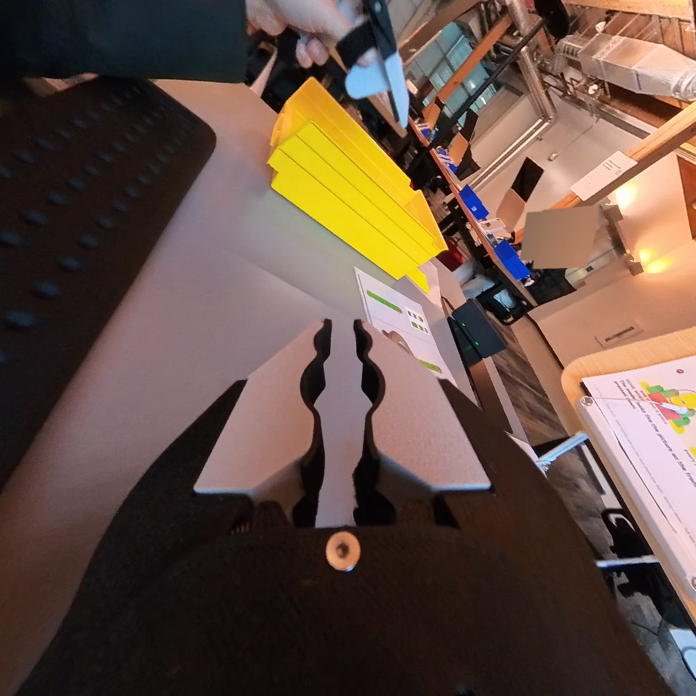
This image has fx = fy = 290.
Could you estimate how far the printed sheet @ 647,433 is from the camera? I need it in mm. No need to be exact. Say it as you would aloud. three hundred fifty millimetres
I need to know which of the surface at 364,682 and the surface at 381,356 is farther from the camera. the surface at 381,356
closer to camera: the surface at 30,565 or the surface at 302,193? the surface at 30,565
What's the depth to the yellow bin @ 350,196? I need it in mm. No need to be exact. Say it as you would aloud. four hundred nine millimetres
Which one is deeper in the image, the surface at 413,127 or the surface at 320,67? the surface at 413,127
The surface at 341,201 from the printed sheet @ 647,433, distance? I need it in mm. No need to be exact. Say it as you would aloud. four hundred eighty-eight millimetres
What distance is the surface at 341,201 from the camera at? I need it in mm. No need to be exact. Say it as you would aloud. four hundred seventeen millimetres
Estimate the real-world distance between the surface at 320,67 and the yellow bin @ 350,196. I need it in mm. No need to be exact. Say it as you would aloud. one thousand six hundred sixteen millimetres
